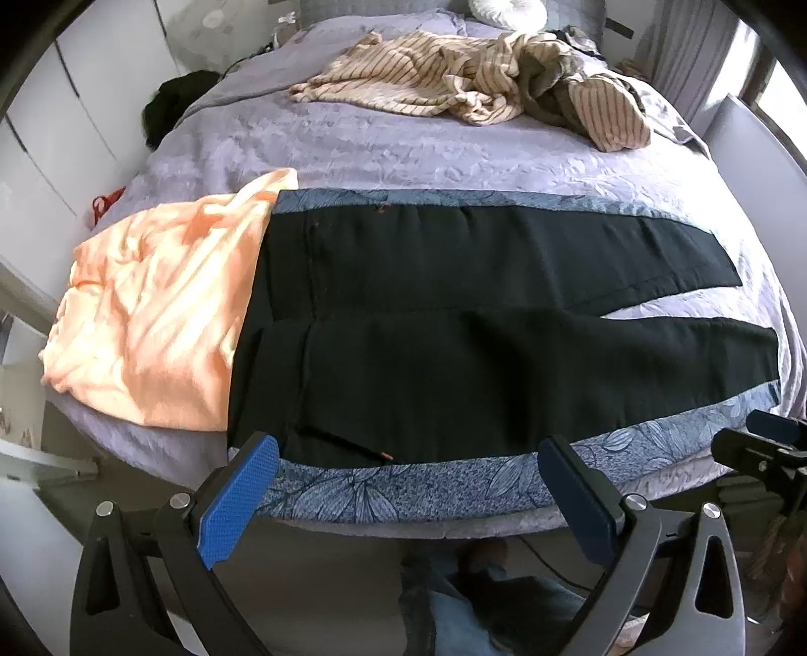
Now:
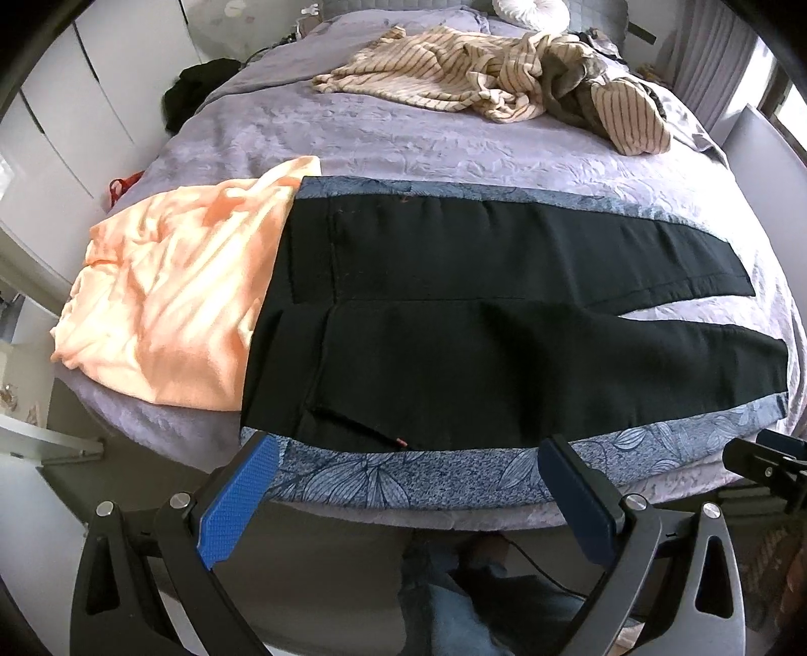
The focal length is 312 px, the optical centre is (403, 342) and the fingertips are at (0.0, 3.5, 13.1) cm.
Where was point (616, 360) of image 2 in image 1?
[602, 361]
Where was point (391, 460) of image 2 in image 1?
[378, 475]
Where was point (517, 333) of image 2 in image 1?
[500, 340]
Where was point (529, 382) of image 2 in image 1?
[514, 389]
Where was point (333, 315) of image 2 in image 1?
[313, 331]
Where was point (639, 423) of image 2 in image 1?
[628, 423]
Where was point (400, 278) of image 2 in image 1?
[379, 291]
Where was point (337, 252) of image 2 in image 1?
[315, 266]
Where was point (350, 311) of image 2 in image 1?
[330, 326]
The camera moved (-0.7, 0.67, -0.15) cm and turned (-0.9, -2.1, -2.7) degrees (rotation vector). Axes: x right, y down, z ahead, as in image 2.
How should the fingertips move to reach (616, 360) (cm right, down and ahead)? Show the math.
Match in image 1: (602, 361)
Lens distortion: too large to triangulate
Depth ≈ 24.8 cm
Right of the camera ≈ 20.4 cm
Down from the camera ≈ 1.7 cm
From the fingertips = (right, down, depth) - fingertips = (20.4, 1.7, 24.8) - (0.0, 3.5, 13.1) = (20.4, -1.8, 11.7) cm
Between the fingers? no
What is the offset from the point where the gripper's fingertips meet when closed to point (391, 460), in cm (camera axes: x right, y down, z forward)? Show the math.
Match in image 1: (378, 475)
Lens distortion: small
Corrected for the turn = (378, 475) rotated by (0.9, 2.1, 2.7) degrees = (384, 468)
Disparity in y = 468 - 460 = 8 px, too small to triangulate
Depth ≈ 23.9 cm
Right of the camera ≈ -0.9 cm
Down from the camera ≈ 9.5 cm
From the fingertips = (right, down, depth) - fingertips = (-0.9, 9.5, 23.9) - (0.0, 3.5, 13.1) = (-0.9, 6.0, 10.8) cm
Between the fingers? no
